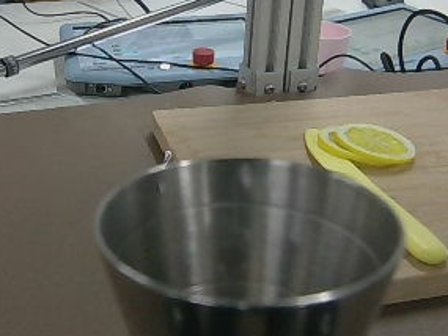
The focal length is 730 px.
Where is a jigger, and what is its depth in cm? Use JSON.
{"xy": [249, 266], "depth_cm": 14.2}
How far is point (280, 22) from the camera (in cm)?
63.3
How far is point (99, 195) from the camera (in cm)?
49.9
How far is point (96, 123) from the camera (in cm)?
60.4
